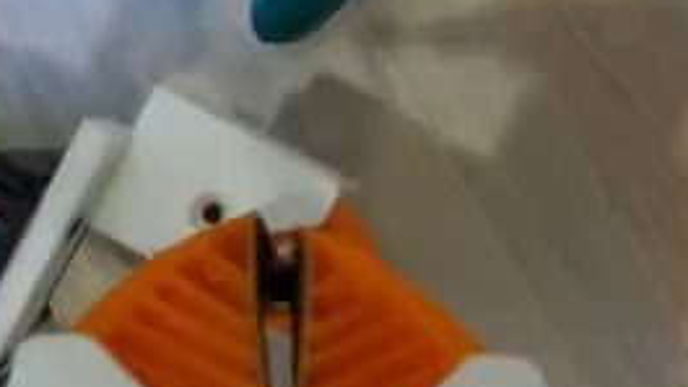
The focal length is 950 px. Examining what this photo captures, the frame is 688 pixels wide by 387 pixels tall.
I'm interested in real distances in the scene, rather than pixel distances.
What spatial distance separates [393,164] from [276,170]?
6.62 inches

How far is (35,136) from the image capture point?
1.367 ft

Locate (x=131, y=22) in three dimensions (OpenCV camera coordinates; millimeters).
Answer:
(-91, -73, 402)

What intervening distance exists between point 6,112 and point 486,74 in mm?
211

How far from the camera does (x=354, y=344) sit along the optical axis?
0.540 ft

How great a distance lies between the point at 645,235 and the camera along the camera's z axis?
38.1 centimetres

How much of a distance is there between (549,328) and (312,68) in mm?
143

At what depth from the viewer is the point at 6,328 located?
0.715ft

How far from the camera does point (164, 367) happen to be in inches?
6.27

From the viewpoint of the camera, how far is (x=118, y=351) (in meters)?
0.160

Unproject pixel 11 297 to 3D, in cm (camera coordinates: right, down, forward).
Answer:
(-7.8, 2.5, 21.8)

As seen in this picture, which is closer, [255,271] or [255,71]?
[255,271]

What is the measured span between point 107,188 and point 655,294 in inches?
9.44

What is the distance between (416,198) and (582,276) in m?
0.073

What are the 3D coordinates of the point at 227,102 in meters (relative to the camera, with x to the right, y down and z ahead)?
(-0.050, -0.038, 0.401)

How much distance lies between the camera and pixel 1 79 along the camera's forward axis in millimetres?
416

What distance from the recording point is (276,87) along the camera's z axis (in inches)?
15.60

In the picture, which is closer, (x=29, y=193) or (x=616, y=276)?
(x=29, y=193)

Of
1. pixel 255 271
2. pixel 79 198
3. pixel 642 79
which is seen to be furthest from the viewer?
pixel 642 79

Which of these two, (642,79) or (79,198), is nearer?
(79,198)

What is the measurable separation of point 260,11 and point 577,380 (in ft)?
0.642

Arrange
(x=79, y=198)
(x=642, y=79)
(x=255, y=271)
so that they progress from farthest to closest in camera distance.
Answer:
1. (x=642, y=79)
2. (x=79, y=198)
3. (x=255, y=271)

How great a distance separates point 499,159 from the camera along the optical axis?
38.6 cm
